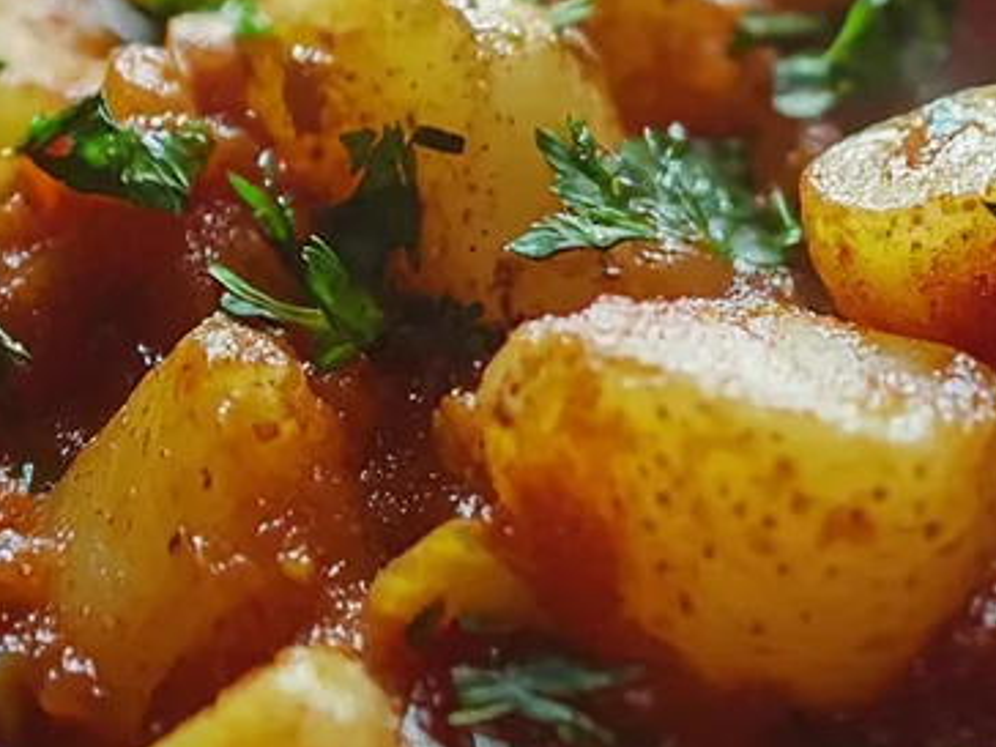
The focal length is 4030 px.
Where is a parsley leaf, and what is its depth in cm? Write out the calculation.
Pixel: (658, 201)
Endpoints: (554, 187), (794, 217)
Size in pixels = sqrt((794 - 554)^2 + (217 - 187)^2) = 242 px
Real size: about 1.8 cm
Depth = focal length * real size / size in pixels = 4030 * 1.8 / 242 = 30.0 cm
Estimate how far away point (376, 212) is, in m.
0.296
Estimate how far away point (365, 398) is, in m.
0.288
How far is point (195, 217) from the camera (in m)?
0.299
